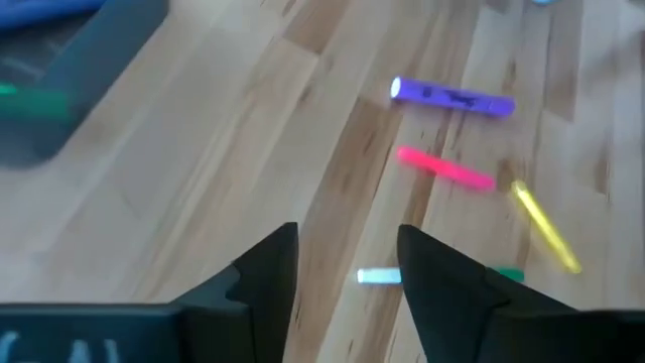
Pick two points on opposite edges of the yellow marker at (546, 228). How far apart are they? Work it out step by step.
True size ≈ 9.1 cm
Edges: (513, 182), (578, 272)
Size in pixels = √((578 - 513)² + (272 - 182)²) = 111 px
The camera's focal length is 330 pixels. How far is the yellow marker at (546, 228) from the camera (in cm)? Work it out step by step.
Distance = focal length · true size / size in pixels = 330 · 9.1 / 111 = 27.1 cm
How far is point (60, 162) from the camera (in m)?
0.208
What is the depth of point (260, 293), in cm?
6.1
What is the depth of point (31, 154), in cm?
19.5
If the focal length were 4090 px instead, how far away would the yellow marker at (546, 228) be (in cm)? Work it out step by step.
Distance = focal length · true size / size in pixels = 4090 · 9.1 / 111 = 335.3 cm
